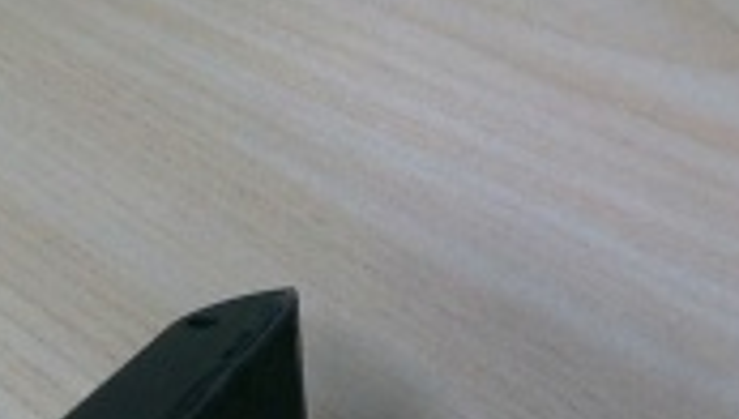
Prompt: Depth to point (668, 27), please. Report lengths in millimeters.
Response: 131

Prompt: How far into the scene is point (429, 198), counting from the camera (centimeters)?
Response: 12.2

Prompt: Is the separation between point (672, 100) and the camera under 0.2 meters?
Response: yes

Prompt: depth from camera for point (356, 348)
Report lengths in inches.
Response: 4.4

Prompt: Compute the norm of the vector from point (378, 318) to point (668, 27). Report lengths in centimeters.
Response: 6.0

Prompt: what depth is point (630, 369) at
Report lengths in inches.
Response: 4.1

